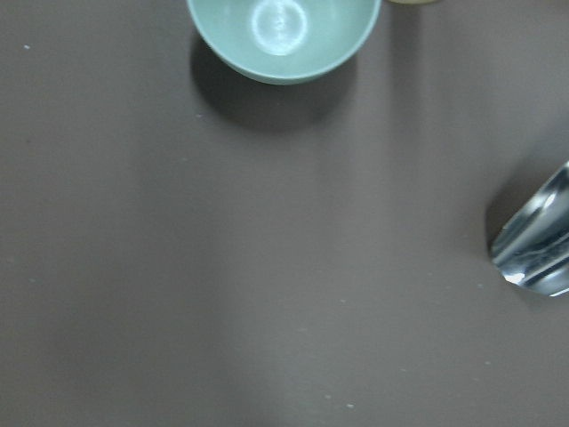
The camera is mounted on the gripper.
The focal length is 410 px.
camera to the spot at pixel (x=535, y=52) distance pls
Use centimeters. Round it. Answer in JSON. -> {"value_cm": 35}
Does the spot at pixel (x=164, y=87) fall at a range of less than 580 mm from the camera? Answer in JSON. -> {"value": true}
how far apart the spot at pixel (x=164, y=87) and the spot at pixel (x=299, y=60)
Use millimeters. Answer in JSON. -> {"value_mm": 109}
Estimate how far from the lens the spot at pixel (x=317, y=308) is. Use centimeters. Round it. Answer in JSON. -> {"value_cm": 33}
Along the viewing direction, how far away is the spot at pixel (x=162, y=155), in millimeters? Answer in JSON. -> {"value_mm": 324}
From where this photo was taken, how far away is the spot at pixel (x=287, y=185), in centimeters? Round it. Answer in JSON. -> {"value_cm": 33}
